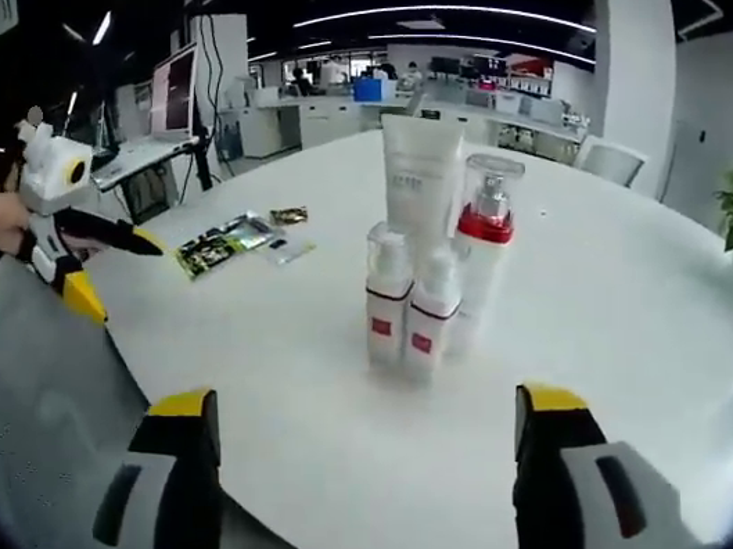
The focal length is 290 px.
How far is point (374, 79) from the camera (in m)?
2.618
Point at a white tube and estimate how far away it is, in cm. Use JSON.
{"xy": [423, 150], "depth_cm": 18.5}
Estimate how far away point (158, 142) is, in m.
0.621
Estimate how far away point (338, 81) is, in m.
3.776
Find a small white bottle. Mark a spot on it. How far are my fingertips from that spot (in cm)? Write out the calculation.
Where the fingertips would meet: at (390, 381), depth ≈ 12.8 cm
Small white bottle: at (435, 295), depth ≈ 17.4 cm
Ahead = object depth - fingertip depth = 17.4 - 12.8 = 4.6 cm
Right of the fingertips ≈ 3.1 cm
Down from the fingertips ≈ -3.5 cm
Total distance = √(ahead² + right² + down²) = √(4.6² + 3.1² + (-3.5)²) = 6.6 cm
